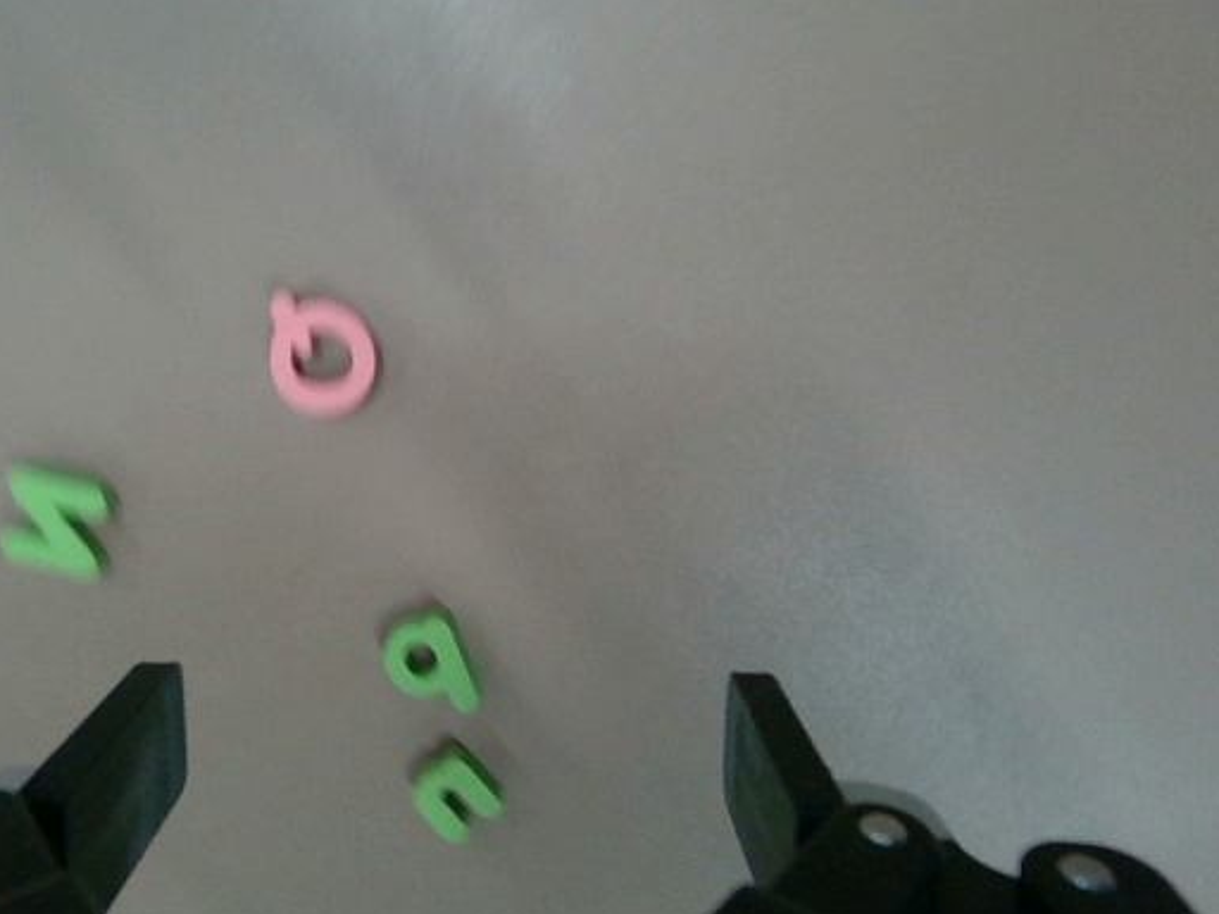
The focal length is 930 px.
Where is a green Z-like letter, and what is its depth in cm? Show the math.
Location: (60, 501)
Endpoints: (50, 570), (64, 474)
Span in pixels = √((64 − 50)² + (570 − 474)²) = 97 px
Actual span ≈ 3.2 cm
Distance = focal length × actual span / span in pixels = 930 × 3.2 / 97 = 30.7 cm
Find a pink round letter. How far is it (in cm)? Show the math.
Location: (313, 320)
Endpoints: (321, 415), (326, 301)
Span in pixels = √((326 − 321)² + (415 − 301)²) = 114 px
Actual span ≈ 3.5 cm
Distance = focal length × actual span / span in pixels = 930 × 3.5 / 114 = 28.6 cm
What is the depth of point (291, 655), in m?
0.30
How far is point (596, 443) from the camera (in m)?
0.29
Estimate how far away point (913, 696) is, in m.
0.29
